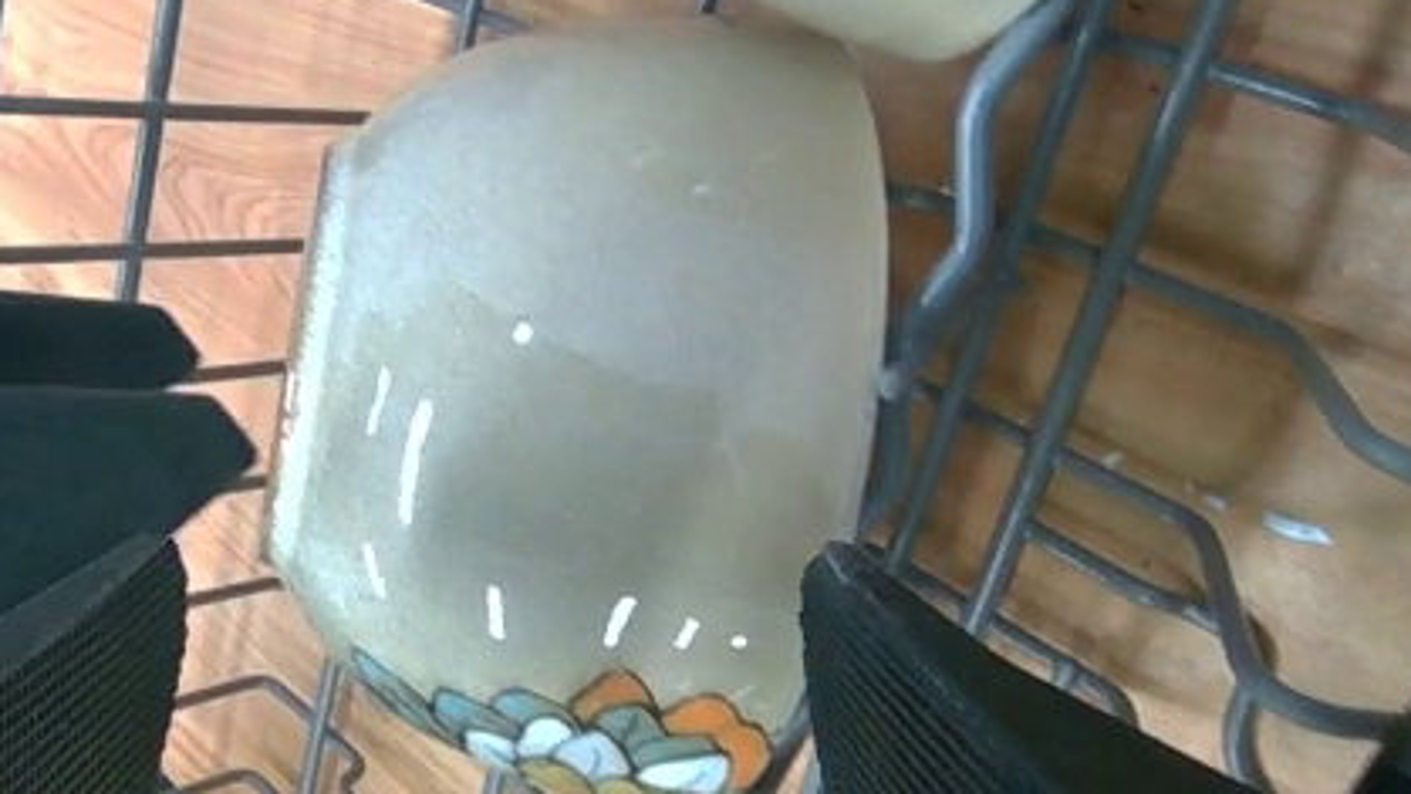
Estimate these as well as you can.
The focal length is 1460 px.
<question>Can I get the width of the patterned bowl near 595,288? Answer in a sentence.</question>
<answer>To fit around the patterned bowl near 595,288, the fingers should spread 6.8 centimeters.</answer>
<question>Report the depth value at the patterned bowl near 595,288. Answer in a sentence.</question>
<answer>From the viewpoint of this photo, the patterned bowl near 595,288 is 15.9 centimeters away.</answer>
